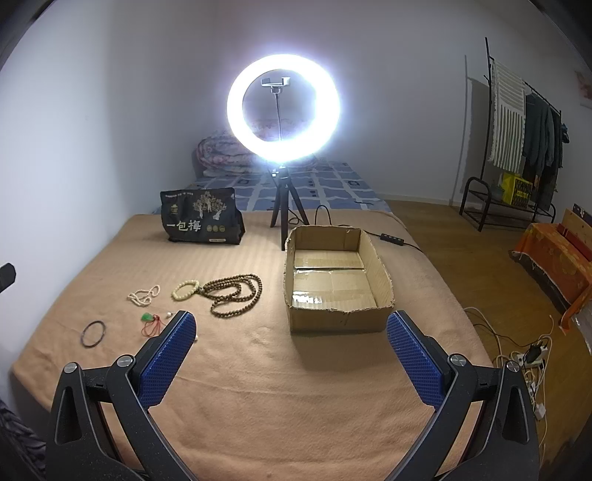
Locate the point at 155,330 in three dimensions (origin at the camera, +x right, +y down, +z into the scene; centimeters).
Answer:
(-24.3, 15.1, 33.5)

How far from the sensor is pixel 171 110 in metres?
0.888

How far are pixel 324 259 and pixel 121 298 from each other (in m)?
0.473

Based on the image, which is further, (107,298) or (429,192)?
(429,192)

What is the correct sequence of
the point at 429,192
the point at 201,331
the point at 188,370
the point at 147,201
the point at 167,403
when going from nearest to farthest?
the point at 167,403
the point at 188,370
the point at 201,331
the point at 147,201
the point at 429,192

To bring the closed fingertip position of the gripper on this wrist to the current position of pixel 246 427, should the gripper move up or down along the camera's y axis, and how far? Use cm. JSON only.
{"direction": "down", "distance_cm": 18.9}

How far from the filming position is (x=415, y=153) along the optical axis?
63.69 inches

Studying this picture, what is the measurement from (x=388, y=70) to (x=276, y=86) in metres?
1.543

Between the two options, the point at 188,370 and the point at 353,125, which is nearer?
the point at 188,370

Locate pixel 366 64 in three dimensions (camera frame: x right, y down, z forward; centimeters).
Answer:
(57.0, -139.3, 126.0)

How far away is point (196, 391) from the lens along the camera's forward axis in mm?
250

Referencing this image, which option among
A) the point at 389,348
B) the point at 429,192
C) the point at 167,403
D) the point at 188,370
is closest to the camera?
the point at 167,403

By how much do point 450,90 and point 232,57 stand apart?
5.967 ft

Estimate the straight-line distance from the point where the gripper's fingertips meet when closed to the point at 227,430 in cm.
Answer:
22.4

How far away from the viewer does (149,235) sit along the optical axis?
63.0 cm

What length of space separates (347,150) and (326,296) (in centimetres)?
154.9

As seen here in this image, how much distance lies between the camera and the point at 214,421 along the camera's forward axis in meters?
0.215

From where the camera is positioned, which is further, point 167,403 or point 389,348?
point 389,348

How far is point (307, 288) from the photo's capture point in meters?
0.433

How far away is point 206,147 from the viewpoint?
1.169 metres

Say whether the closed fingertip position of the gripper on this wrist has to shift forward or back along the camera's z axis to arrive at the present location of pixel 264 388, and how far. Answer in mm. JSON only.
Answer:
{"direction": "forward", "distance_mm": 135}

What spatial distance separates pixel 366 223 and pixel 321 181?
0.526 metres

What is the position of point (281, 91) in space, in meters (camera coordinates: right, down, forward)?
(-0.024, -0.349, 0.430)

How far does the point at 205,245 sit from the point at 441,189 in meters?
2.090

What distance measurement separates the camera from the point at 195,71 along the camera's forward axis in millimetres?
1012

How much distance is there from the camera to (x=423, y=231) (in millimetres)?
1357

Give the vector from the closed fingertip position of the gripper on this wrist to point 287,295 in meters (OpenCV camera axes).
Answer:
(-0.007, 0.040, 0.225)
